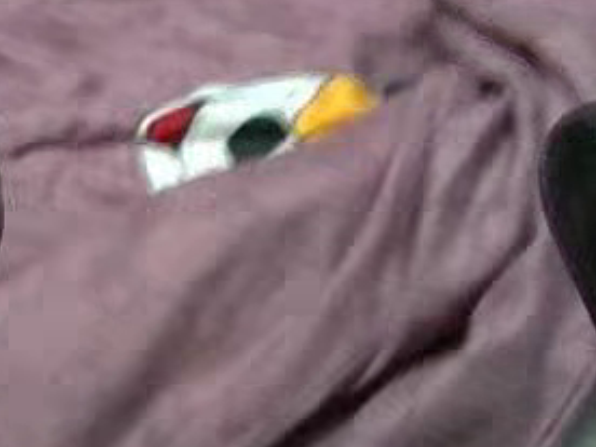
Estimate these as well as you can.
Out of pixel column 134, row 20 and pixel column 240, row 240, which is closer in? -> pixel column 240, row 240
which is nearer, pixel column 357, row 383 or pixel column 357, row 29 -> pixel column 357, row 383
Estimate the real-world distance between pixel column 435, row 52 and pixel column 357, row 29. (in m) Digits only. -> 0.040
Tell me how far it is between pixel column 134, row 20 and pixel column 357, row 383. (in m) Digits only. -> 0.214
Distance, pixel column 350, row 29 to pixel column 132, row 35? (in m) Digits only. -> 0.089
